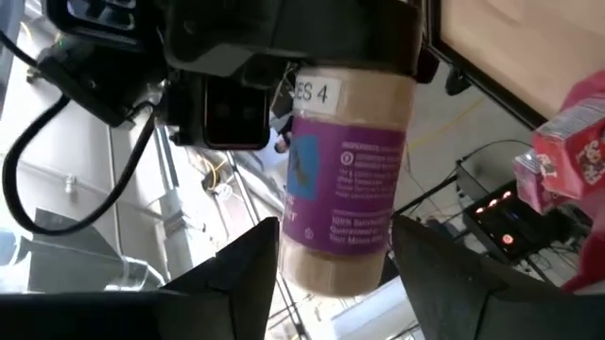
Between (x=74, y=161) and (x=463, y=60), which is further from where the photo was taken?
(x=74, y=161)

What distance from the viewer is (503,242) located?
2.107 m

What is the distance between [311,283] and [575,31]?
426mm

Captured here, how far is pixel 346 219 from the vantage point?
106 mm

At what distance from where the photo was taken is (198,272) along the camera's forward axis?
66 millimetres

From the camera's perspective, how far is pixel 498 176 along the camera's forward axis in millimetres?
2448

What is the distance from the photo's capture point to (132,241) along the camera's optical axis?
318.4 cm

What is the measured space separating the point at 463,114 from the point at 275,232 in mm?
2577

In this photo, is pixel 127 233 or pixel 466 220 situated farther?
pixel 127 233

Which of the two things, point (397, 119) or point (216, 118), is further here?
point (216, 118)

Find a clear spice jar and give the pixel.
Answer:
[345,179]

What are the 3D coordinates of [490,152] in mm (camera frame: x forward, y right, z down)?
(2330, 1419, -160)

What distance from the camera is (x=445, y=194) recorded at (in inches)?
135.61

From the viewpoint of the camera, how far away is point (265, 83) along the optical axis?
185 mm

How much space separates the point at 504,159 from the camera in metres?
2.210

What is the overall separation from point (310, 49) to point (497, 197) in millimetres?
2599

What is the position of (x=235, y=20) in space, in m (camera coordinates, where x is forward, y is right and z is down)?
(0.117, -0.027, -0.059)
